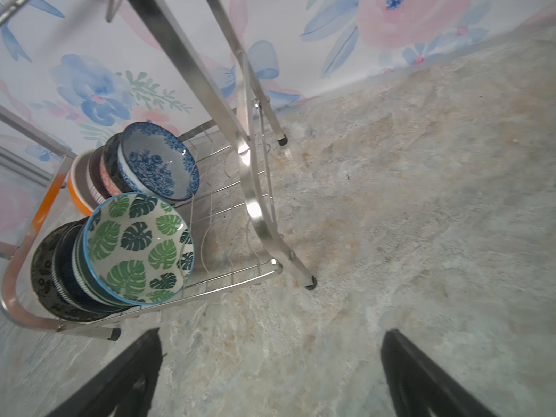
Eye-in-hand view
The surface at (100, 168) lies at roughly 30.0 centimetres from the camera.
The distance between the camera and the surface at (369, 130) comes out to 34.7 centimetres.
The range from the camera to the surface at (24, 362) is 39.8 centimetres.
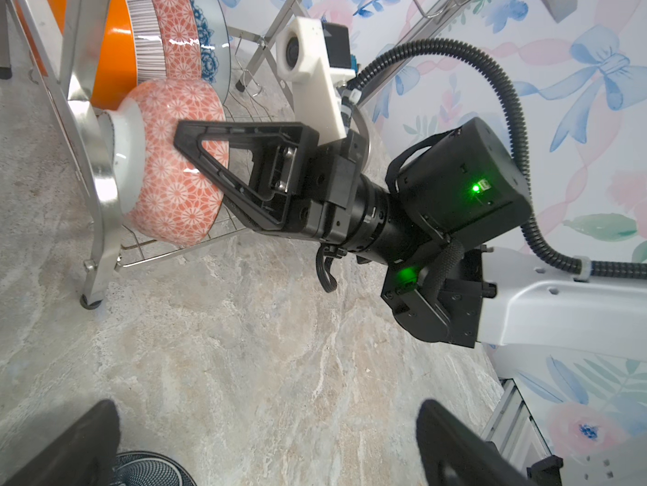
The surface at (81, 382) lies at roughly 21.6 centimetres from the camera.
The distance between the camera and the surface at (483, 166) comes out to 20.3 centimetres.
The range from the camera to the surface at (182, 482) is 20.0 centimetres.
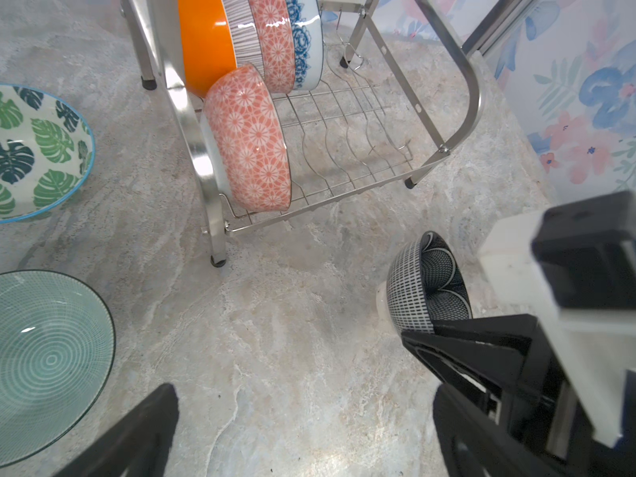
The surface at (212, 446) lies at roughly 23.3 centimetres from the camera.
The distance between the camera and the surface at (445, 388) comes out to 9.2 centimetres.
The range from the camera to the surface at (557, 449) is 11.8 centimetres.
